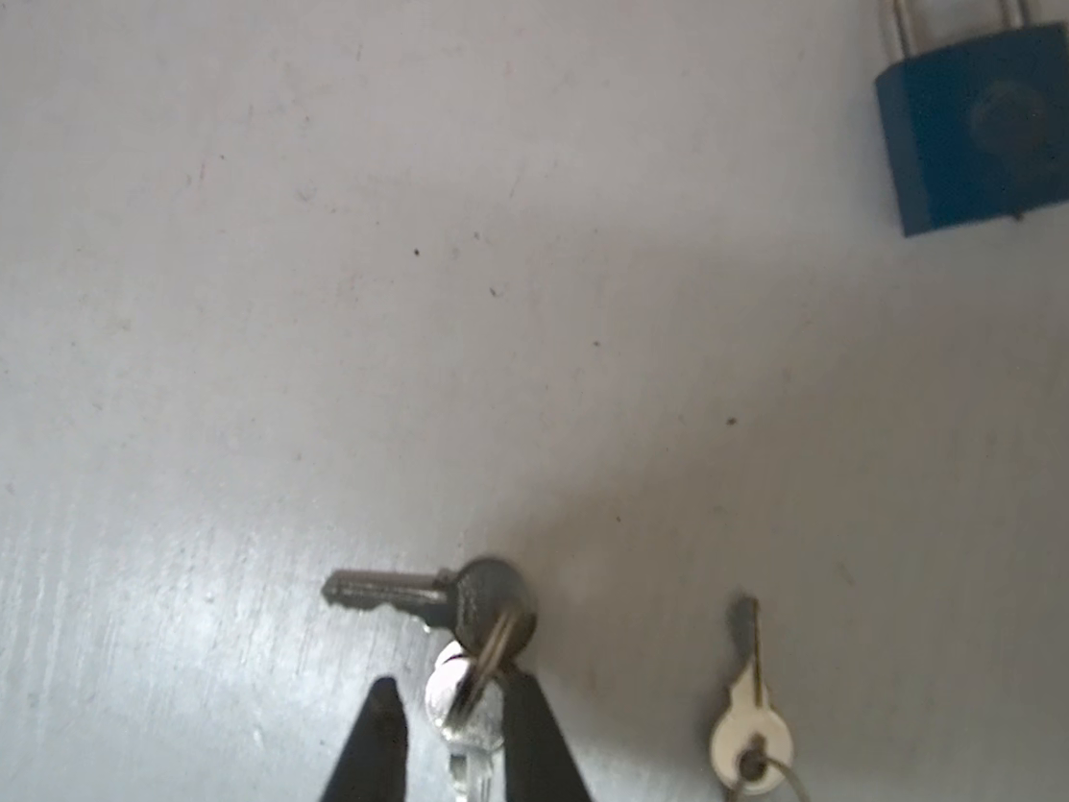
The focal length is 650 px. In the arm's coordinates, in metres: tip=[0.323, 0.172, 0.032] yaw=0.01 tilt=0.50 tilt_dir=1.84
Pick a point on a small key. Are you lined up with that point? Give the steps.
Small key: pixel (454, 601)
Going straight down, the gripper lands at: (464, 649)
Offset right in the picture ≈ -0.002 m
Offset up in the picture ≈ 0.006 m
Picture right, in the arm's axes = (cos(yaw), sin(yaw)) = (cos(0.01), sin(0.01)) = (1.000, 0.010)
Picture up, in the arm's axes = (-sin(yaw), cos(yaw)) = (-0.010, 1.000)
Move = offset right × picture right + offset up × picture up = -0.002 × (1.000, 0.010) + 0.006 × (-0.010, 1.000) = (-0.002, 0.006) m
New position = tip + move = (0.323, 0.172) + (-0.002, 0.006) = (0.321, 0.178) m
Distance to move = √((-0.002)² + 0.006²) = 0.006 m
Lined up (within 0.02 m)? 0.006 < 0.02, so yes
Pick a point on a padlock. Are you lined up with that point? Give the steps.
Padlock: pixel (980, 101)
Going straight down, the gripper lands at: (464, 649)
Offset right in the picture ≈ 0.078 m
Offset up in the picture ≈ 0.082 m
Picture right, in the arm's axes = (cos(yaw), sin(yaw)) = (cos(0.01), sin(0.01)) = (1.000, 0.010)
Picture up, in the arm's axes = (-sin(yaw), cos(yaw)) = (-0.010, 1.000)
Move = offset right × picture right + offset up × picture up = 0.078 × (1.000, 0.010) + 0.082 × (-0.010, 1.000) = (0.077, 0.083) m
New position = tip + move = (0.323, 0.172) + (0.077, 0.083) = (0.400, 0.255) m
Distance to move = √(0.077² + 0.083²) = 0.113 m
Lined up (within 0.02 m)? 0.113 ≥ 0.02, so no
